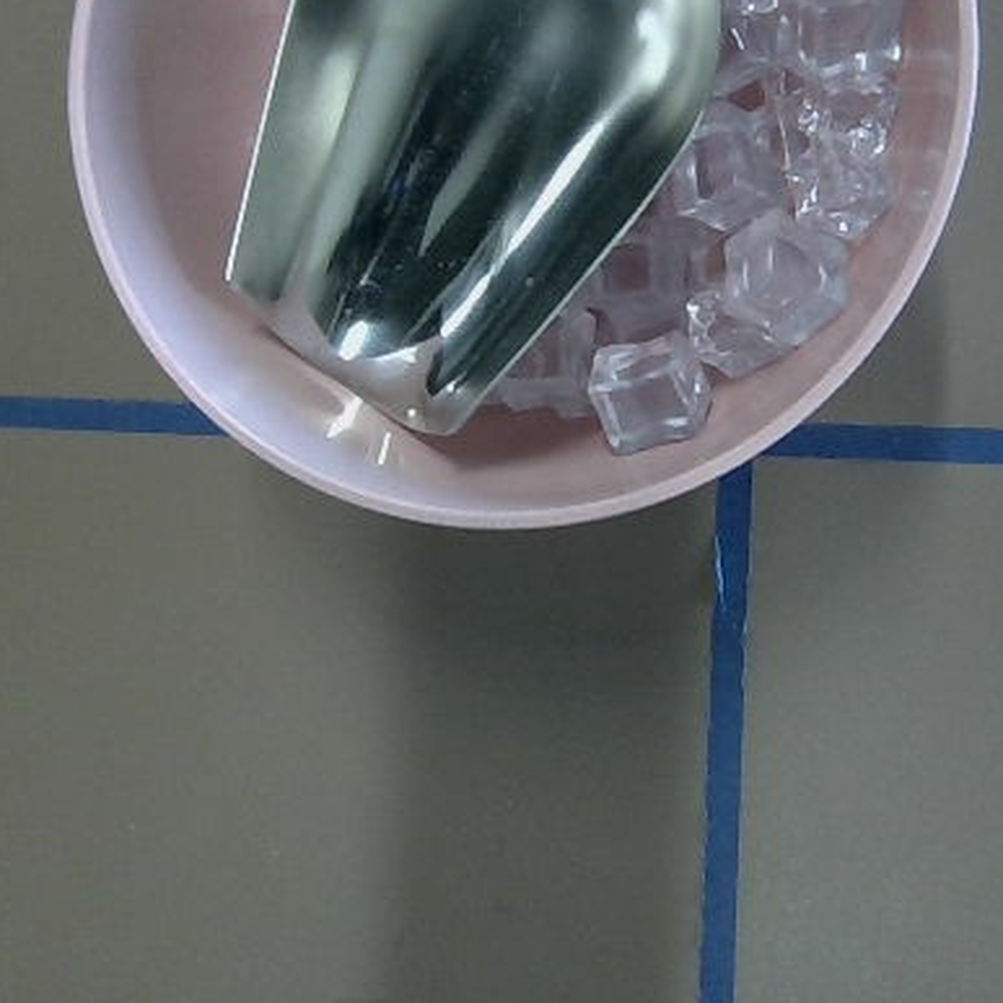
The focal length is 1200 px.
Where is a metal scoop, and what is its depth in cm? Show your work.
Position in the image: (493, 71)
Opposite edges: (287, 20), (689, 131)
Size in pixels = sqrt((689 - 287)^2 + (131 - 20)^2) = 417 px
Physical size: about 9.7 cm
Depth = focal length * physical size / size in pixels = 1200 * 9.7 / 417 = 27.9 cm
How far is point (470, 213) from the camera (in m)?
0.278
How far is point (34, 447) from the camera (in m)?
0.373
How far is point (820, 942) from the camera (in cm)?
33.4
